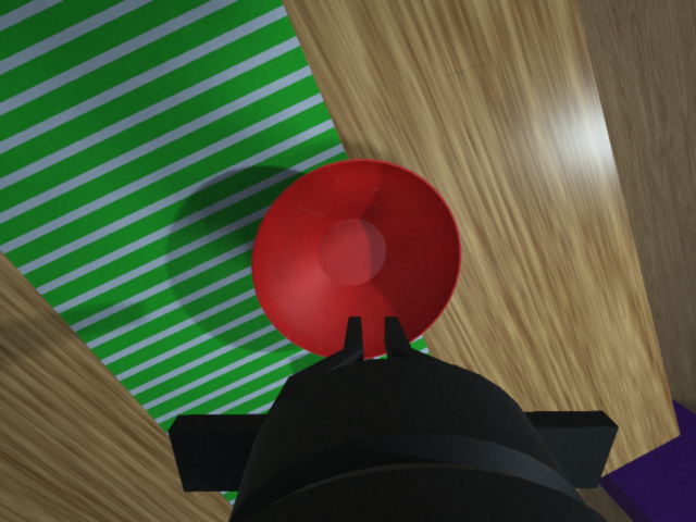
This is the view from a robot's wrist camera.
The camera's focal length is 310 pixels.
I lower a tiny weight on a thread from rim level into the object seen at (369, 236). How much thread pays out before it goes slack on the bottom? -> Around 34 mm.
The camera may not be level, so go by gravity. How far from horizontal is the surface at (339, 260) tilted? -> Around 0°.
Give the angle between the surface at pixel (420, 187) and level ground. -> Around 57°.
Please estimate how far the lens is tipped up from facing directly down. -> Around 20°.
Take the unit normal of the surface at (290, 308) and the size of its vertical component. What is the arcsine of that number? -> Around 45°.
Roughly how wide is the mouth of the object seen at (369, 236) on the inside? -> Around 122 mm.
